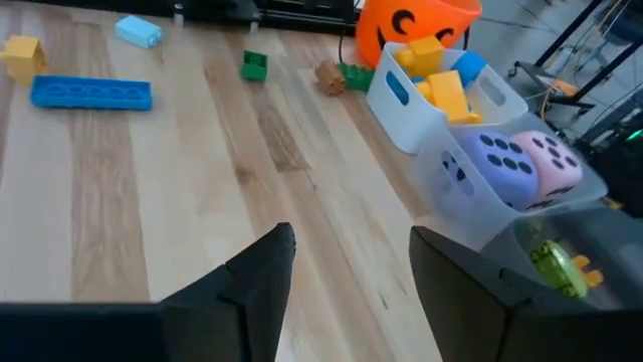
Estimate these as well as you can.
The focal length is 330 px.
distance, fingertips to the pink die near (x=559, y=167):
37.0cm.
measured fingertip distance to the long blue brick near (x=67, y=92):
34.0cm.
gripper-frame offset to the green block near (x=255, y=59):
Left by 9.6cm, up by 5.6cm, forward by 35.3cm.
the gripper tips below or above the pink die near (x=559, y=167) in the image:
Below.
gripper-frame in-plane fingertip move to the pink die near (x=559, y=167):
Right by 26.0cm, down by 5.8cm.
